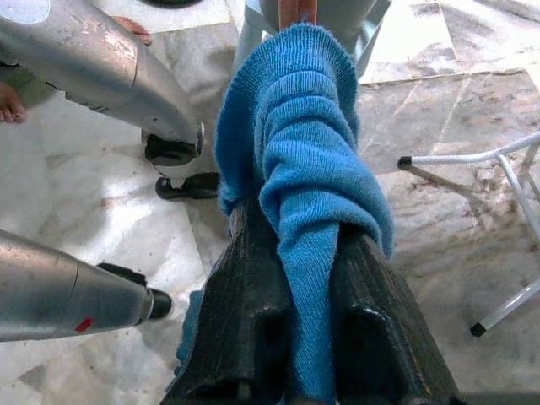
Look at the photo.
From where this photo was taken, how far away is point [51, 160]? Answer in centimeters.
That's 86.9 cm.
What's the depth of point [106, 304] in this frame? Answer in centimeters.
Its depth is about 38.1 cm.
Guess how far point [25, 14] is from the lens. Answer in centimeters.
Point [25, 14] sits about 27.1 cm away.
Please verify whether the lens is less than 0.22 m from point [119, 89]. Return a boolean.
false
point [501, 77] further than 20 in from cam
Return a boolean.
true
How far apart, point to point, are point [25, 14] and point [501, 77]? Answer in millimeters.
I get 1288 mm.
